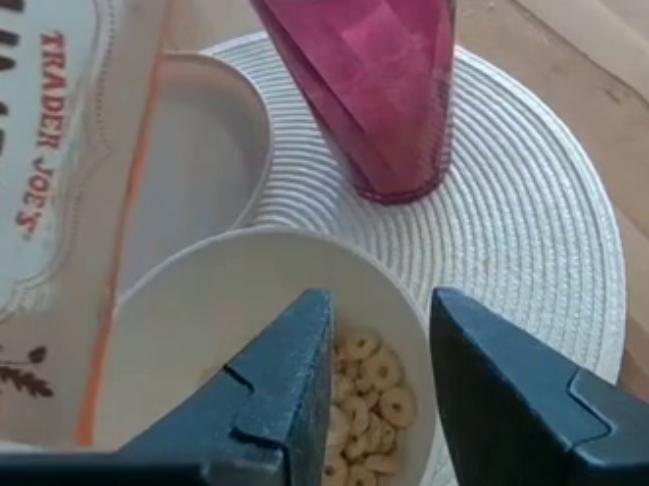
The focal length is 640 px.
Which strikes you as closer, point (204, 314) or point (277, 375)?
point (277, 375)

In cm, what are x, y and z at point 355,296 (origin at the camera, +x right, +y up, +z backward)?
(1.4, -2.3, -27.7)

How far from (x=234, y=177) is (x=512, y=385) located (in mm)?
329

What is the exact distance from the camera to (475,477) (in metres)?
0.086

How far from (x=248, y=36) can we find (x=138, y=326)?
0.834ft

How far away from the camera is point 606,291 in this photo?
300 mm

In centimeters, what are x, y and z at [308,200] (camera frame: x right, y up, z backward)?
(-0.9, 2.4, -36.6)

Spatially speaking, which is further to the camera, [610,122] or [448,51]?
[610,122]

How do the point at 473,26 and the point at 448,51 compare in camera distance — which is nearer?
the point at 448,51

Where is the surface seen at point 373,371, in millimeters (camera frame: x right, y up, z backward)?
(21, -56, -279)

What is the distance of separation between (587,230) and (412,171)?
0.093 metres

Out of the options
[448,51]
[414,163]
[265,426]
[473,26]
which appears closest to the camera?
[265,426]

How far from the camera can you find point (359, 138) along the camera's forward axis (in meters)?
0.298

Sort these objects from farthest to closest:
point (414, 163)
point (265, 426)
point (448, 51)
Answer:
point (414, 163) > point (448, 51) > point (265, 426)

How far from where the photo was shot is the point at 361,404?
10.81 inches

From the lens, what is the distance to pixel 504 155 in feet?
1.150

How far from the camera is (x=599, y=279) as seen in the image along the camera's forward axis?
0.998ft

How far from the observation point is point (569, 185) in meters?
0.332

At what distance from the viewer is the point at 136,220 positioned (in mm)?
390

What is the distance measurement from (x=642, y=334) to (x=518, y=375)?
0.249 meters

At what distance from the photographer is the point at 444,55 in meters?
0.272

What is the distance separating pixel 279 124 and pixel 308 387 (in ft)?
1.125

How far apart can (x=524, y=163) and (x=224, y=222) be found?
0.173 meters
